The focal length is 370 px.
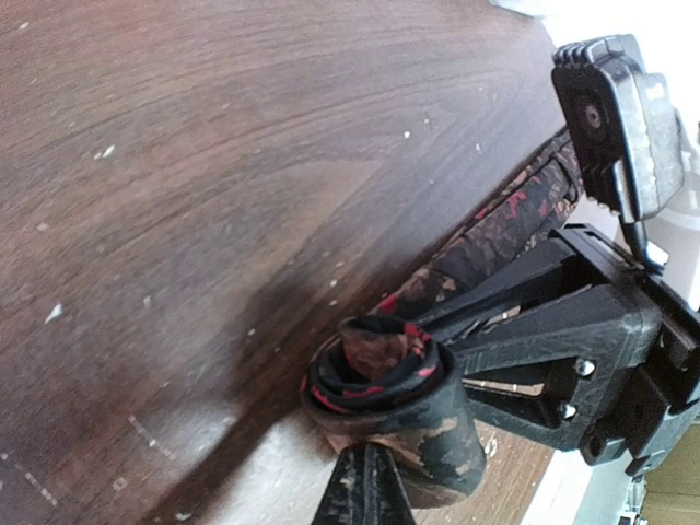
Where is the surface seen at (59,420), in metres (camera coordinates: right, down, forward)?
(-0.080, 0.039, 0.070)

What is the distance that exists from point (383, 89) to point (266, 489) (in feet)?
0.574

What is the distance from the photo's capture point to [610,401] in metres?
0.102

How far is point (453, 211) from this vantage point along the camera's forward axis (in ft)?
0.607

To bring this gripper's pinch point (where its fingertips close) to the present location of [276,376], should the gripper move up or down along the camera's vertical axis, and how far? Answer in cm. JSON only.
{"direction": "up", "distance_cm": 1.9}

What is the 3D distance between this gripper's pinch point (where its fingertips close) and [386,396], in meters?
0.025

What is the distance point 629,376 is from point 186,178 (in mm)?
157

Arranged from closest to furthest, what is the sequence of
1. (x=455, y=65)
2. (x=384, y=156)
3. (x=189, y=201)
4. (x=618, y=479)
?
1. (x=189, y=201)
2. (x=384, y=156)
3. (x=455, y=65)
4. (x=618, y=479)

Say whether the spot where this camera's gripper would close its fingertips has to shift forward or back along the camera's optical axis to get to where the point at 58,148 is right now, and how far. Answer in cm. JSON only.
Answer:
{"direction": "back", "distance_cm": 1.8}

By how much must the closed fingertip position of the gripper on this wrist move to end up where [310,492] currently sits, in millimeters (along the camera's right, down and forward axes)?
(-19, 27, 22)

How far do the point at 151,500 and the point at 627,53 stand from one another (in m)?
0.181

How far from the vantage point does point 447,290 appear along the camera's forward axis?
155 mm

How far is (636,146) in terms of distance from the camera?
75 millimetres

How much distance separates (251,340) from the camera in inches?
4.35

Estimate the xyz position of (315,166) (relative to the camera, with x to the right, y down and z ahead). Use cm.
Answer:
(-1.7, -4.0, 13.3)

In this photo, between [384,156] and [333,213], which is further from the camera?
[384,156]

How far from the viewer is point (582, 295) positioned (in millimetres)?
103

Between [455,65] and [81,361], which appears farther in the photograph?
[455,65]

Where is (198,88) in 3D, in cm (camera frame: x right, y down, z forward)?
(-5.4, -6.2, 10.5)

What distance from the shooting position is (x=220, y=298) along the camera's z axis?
0.105m

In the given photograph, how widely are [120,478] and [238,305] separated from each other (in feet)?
0.213

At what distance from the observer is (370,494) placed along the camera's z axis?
0.223 ft

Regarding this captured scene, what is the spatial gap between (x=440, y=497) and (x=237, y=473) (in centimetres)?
6.4

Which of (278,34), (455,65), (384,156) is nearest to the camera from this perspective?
(278,34)

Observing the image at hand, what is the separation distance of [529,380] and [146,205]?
0.145 m

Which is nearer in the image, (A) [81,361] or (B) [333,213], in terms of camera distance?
(A) [81,361]

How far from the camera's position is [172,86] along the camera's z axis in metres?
0.099
